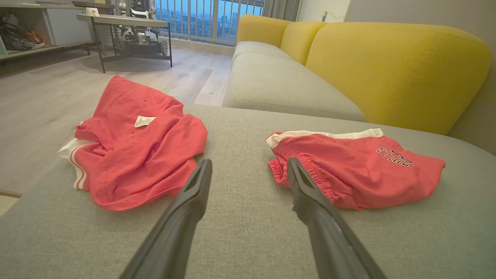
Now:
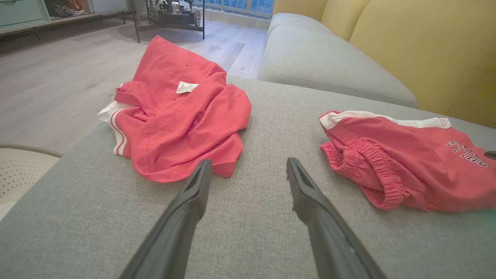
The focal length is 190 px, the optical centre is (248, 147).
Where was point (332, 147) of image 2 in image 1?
[277, 163]
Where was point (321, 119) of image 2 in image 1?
[267, 140]
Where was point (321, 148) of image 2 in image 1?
[268, 165]
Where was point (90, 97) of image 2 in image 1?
[51, 131]
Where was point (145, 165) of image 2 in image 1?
[103, 196]
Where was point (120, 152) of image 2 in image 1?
[80, 187]
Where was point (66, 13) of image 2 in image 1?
[25, 46]
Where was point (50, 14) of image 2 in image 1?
[7, 48]
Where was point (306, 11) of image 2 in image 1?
[267, 38]
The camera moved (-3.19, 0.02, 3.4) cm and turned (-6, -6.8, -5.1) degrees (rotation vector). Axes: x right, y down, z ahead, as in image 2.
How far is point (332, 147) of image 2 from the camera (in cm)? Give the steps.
Same point in image 1: (277, 163)
Lens distortion: small
Without the rotation = (277, 163) rotated by (6, 6.8, 5.1) degrees = (300, 147)
Parallax in x = 300 - 332 = -32 px
Pixels from centre = 300 - 248 = 52 px
Depth = (focal length * move right - pixels from centre * move ahead) / parallax = (190 * (-3.19) - 52 * 3.4) / (-32) = (-606.1 - 176.8) / (-32) = -782.9 / (-32) = 24.5 cm
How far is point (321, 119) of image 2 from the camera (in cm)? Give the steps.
Same point in image 1: (267, 140)
Lens distortion: small
Without the rotation = (267, 140) rotated by (6, 6.8, 5.1) degrees = (292, 122)
Parallax in x = 292 - 321 = -29 px
Pixels from centre = 292 - 248 = 44 px
Depth = (focal length * move right - pixels from centre * move ahead) / parallax = (190 * (-3.19) - 44 * 3.4) / (-29) = (-606.1 - 149.6) / (-29) = -755.7 / (-29) = 26.1 cm
